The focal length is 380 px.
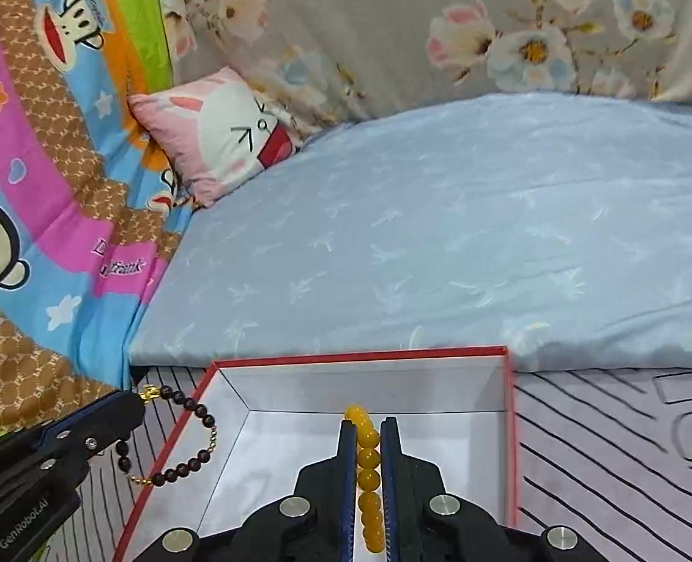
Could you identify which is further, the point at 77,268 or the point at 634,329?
the point at 77,268

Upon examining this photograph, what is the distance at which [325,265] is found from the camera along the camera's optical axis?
16.68 inches

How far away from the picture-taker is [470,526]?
58 millimetres

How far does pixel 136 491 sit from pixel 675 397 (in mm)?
467

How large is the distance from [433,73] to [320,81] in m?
0.29

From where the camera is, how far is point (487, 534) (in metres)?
0.06

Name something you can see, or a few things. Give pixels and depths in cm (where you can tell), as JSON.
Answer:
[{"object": "grey striped bedsheet", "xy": [674, 479], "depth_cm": 14.6}, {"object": "red box", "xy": [507, 455]}, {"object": "orange bead bracelet", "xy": [368, 479]}, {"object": "cartoon blanket", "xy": [1, 204]}]

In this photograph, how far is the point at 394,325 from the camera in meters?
0.31

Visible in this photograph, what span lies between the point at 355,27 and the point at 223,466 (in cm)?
95.6

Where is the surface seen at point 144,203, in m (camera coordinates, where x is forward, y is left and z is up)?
(0.696, 0.415, 0.173)

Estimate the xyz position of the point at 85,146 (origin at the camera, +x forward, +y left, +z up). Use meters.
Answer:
(0.589, 0.511, 0.287)

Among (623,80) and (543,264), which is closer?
(543,264)

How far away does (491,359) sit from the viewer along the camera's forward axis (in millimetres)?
220

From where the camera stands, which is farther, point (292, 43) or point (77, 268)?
point (292, 43)

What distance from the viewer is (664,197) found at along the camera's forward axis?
1.176 ft

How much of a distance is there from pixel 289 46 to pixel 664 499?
1.11 m

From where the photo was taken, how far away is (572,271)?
294 mm

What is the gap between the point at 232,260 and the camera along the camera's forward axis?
52.0 centimetres
